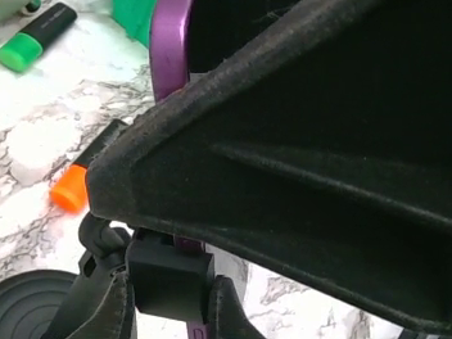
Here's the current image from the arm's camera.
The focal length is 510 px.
For this photo, is the green highlighter at x=36, y=37 or the orange highlighter at x=67, y=193 closer to the camera?
A. the green highlighter
B. the orange highlighter
B. the orange highlighter
How wide is the green highlighter at x=36, y=37, so I know how far to open the claw?
A. 2.6 centimeters
B. 8.1 centimeters
C. 4.6 centimeters
D. 1.5 centimeters
A. 2.6 centimeters
Estimate how far the green highlighter at x=36, y=37 lies from the orange highlighter at x=67, y=193 in the physical scene.
A. 9.7 centimeters
B. 16.4 centimeters
B. 16.4 centimeters
